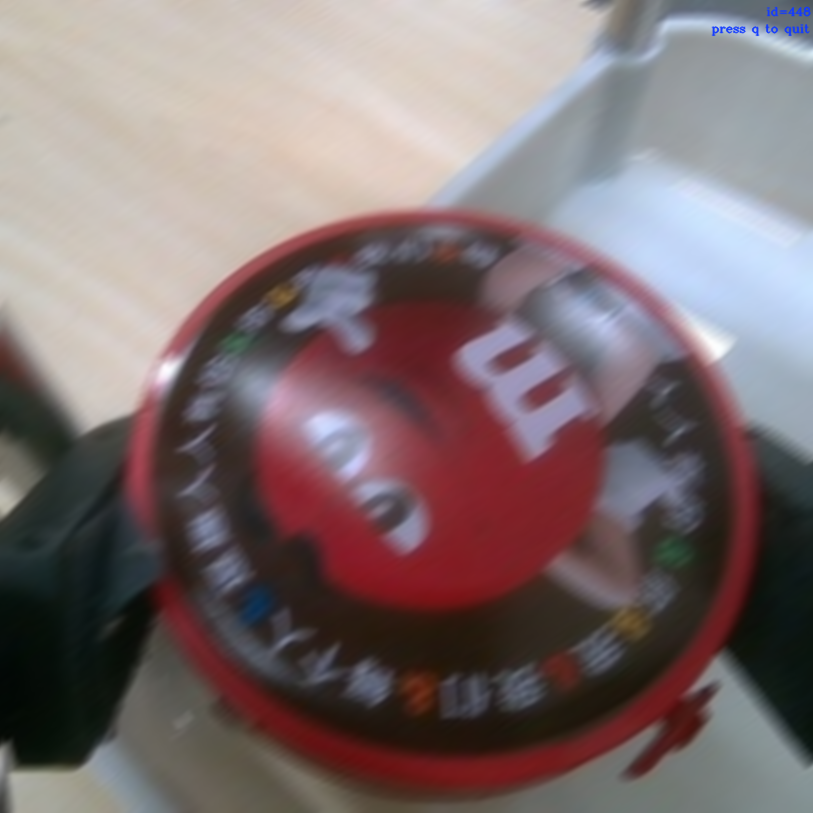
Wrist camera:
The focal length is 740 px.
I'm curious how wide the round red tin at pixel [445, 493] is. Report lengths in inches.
2.6 inches
